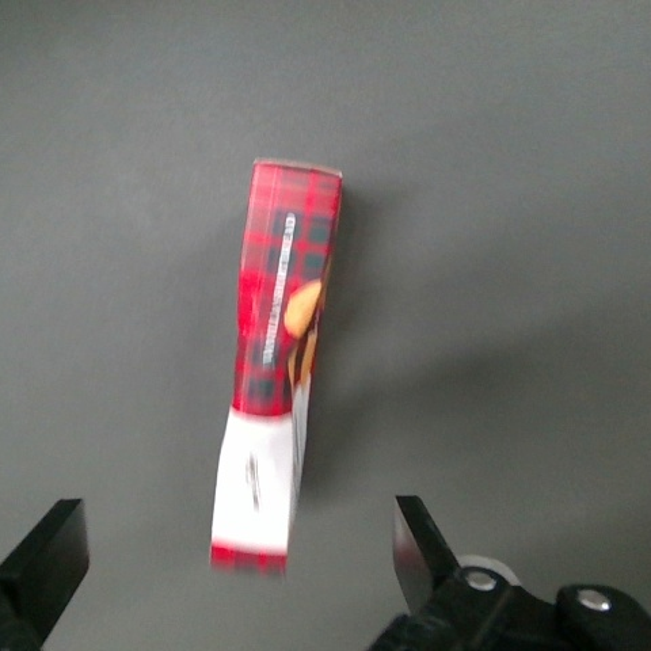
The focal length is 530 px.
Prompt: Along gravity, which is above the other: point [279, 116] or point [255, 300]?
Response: Point [255, 300] is higher.

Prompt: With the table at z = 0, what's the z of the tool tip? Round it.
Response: The drop is 0.19m.

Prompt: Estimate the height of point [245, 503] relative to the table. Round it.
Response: It's 0.10m up.

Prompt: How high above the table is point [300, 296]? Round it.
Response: It's 0.10m up.

